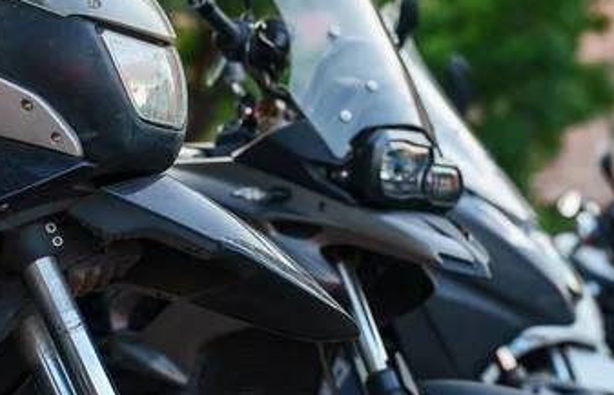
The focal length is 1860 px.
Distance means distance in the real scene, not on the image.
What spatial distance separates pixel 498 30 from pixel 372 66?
56.2 feet

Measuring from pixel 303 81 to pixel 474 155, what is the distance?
1261mm

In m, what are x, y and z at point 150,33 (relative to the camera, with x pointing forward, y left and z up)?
(2.77, 0.23, 0.24)

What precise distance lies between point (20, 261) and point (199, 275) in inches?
11.5

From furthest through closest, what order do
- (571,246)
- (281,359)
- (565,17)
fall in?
(565,17), (571,246), (281,359)

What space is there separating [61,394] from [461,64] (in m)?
4.33

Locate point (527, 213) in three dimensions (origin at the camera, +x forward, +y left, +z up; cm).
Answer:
(525, -62, -5)

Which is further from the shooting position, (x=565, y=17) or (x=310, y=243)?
(x=565, y=17)

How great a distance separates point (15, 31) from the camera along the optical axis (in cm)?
270

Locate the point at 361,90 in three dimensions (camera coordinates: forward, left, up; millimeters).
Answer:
(3941, -116, 228)

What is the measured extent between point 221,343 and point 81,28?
112 centimetres

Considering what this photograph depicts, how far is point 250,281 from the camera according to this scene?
9.03 feet

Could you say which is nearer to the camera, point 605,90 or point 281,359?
point 281,359

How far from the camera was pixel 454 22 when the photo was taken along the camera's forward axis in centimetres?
2154

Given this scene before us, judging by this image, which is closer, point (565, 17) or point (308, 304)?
point (308, 304)

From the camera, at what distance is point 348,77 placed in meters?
3.97

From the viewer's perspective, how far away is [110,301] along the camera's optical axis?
3.89m

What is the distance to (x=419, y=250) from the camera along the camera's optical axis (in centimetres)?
363

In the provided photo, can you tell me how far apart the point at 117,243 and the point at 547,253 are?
2.19 meters

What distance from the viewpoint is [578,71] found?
21.3 m

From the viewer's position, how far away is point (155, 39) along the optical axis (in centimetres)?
278

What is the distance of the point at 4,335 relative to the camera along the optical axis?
8.69 ft

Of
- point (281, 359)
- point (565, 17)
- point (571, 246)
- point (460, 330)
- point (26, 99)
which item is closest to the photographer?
point (26, 99)
